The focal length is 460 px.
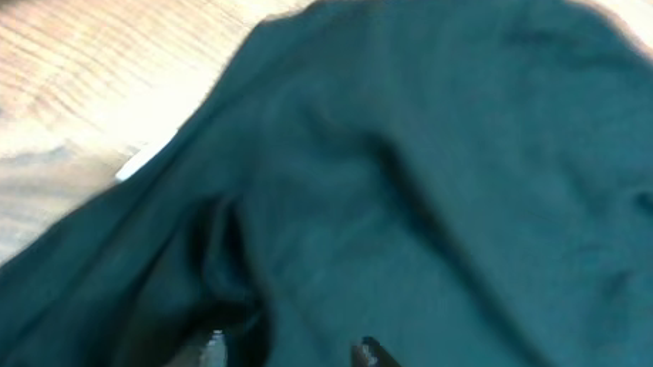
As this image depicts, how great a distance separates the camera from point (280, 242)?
193mm

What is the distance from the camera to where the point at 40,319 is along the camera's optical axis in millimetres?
158

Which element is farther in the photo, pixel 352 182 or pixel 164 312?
pixel 352 182

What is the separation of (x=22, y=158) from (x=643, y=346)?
303 millimetres

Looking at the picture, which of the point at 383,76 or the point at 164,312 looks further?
the point at 383,76

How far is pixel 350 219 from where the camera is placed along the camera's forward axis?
0.206m

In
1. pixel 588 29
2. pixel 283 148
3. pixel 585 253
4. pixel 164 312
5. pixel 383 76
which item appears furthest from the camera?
pixel 588 29

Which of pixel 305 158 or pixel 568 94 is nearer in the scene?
pixel 305 158

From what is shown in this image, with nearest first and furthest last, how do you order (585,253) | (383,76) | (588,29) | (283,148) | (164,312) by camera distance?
(164,312)
(283,148)
(383,76)
(585,253)
(588,29)

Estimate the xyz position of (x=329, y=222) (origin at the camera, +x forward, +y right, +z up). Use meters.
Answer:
(0.202, 0.001, -0.017)

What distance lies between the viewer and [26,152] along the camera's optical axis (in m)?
0.172

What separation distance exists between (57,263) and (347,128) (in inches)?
5.07

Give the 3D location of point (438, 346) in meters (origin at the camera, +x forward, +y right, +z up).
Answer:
(0.210, 0.050, -0.073)

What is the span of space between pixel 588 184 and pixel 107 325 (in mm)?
240

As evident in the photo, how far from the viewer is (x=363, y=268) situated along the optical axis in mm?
204

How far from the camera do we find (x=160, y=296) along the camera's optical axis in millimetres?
172

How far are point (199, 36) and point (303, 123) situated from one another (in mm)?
61

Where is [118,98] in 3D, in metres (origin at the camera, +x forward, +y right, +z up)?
(0.187, -0.087, 0.035)

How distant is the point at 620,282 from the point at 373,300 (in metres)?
0.138

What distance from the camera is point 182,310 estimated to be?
0.569 feet

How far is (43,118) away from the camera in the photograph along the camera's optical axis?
17.7 centimetres

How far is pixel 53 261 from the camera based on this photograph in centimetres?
16.4

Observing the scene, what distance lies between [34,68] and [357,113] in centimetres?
13.6
